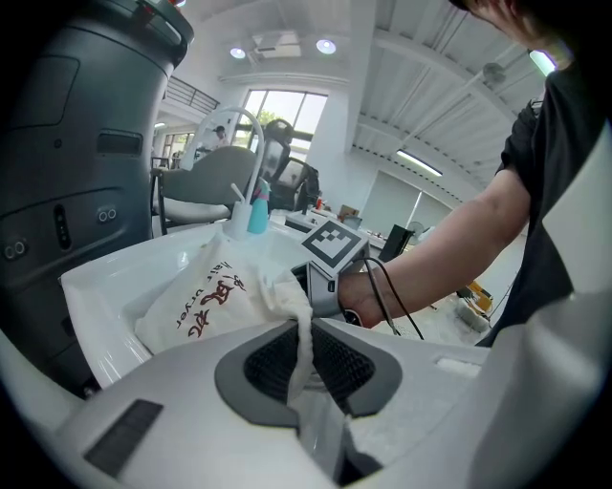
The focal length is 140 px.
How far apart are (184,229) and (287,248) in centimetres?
50.4

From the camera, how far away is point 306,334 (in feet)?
0.319

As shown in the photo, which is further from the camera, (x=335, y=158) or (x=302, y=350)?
(x=335, y=158)

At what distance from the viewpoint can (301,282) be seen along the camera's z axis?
0.537 ft

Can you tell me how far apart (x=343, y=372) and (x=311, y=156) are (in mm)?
5209

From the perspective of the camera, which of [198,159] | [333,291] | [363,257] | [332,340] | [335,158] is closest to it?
[332,340]

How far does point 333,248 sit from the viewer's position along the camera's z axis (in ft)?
0.519

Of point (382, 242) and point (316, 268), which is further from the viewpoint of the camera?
point (382, 242)

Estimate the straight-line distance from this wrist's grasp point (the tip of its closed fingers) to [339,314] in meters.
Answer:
0.035

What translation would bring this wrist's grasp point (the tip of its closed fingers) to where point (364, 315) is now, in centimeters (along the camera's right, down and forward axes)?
(5.9, 2.3, 3.4)

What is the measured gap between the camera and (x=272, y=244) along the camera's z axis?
2.087 ft

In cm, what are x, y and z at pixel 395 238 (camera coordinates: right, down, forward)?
(215.4, -19.6, 310.5)

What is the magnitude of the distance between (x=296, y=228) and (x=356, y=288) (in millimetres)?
931

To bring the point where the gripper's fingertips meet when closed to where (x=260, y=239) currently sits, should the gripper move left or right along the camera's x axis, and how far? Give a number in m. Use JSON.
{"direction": "left", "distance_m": 0.174}

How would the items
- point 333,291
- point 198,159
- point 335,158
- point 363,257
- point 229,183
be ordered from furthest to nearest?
point 335,158
point 229,183
point 198,159
point 363,257
point 333,291

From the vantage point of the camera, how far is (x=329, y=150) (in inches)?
160.55

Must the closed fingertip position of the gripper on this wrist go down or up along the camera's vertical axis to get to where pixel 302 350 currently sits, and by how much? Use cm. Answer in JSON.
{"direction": "down", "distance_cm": 2.4}

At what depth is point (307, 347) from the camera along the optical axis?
0.096m

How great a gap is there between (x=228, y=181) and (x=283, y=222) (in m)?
0.563

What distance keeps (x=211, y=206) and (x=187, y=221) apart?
0.138m

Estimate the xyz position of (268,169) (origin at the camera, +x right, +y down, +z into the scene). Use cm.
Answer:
(-31.7, -67.3, 115.4)

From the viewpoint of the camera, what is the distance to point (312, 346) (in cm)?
9.6

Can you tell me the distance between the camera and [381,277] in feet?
0.533

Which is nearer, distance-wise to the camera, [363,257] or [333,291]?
[333,291]

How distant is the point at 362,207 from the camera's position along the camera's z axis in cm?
436.9

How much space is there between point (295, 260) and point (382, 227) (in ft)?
15.533

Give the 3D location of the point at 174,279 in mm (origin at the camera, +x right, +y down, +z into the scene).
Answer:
(-247, 63, 217)
